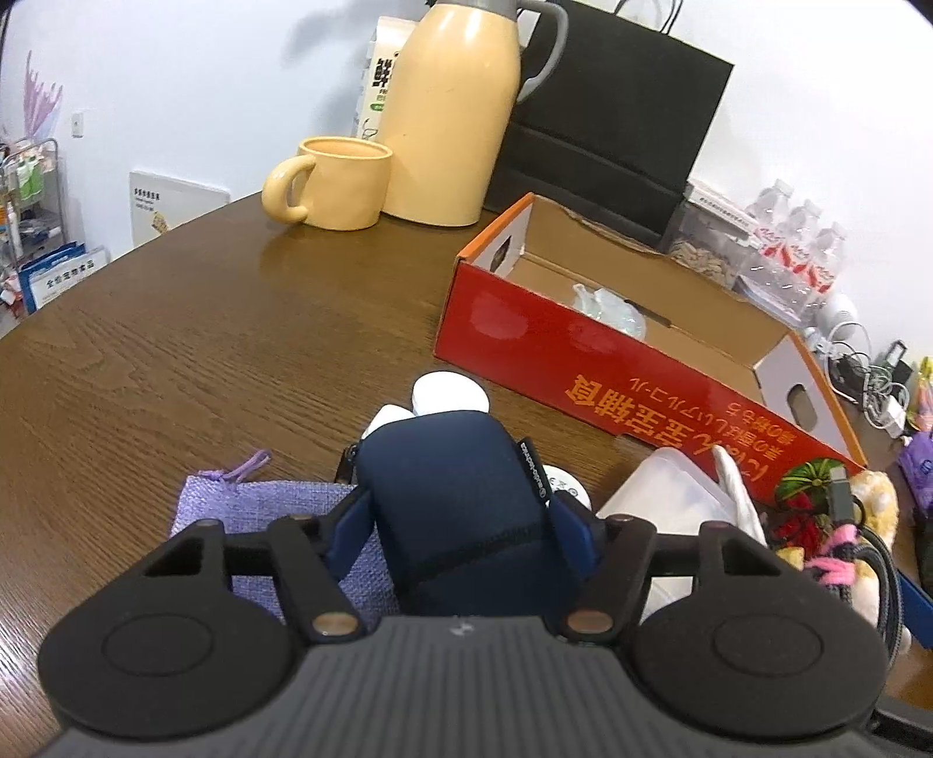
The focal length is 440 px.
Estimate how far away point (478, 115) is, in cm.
38.2
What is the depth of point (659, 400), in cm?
23.9
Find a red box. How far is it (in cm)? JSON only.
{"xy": [694, 388], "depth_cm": 22.6}
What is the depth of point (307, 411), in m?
0.220
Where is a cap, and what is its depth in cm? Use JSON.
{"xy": [438, 390], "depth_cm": 23.4}
